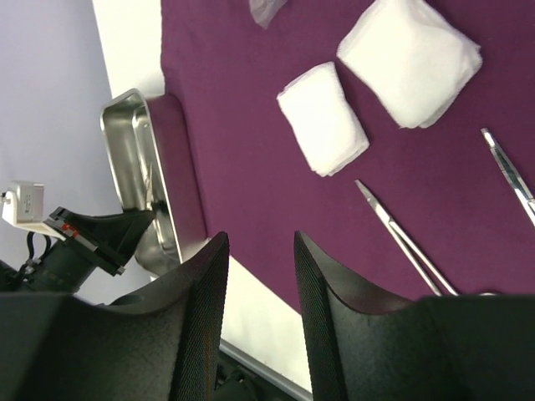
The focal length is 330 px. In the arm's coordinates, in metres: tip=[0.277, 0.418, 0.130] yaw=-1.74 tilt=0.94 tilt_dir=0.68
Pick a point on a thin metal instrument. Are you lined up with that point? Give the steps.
Thin metal instrument: at (522, 192)
Where the gripper would land, going straight down: (379, 194)
Offset right in the image ≈ 0.078 m
Offset up in the image ≈ 0.017 m
Image right, in the arm's axes = (cos(yaw), sin(yaw)) = (cos(-1.74), sin(-1.74)) = (-0.168, -0.986)
Image up, in the arm's axes = (-sin(yaw), cos(yaw)) = (0.986, -0.168)
Move = offset right · image right + offset up · image up = 0.078 · (-0.168, -0.986) + 0.017 · (0.986, -0.168) = (0.004, -0.080) m
New position = tip + move = (0.277, 0.418) + (0.004, -0.080) = (0.281, 0.338) m
Length of the move = √(0.004² + (-0.080)²) = 0.080 m
Lined up (within 0.02 m)? 0.080 ≥ 0.02, so no
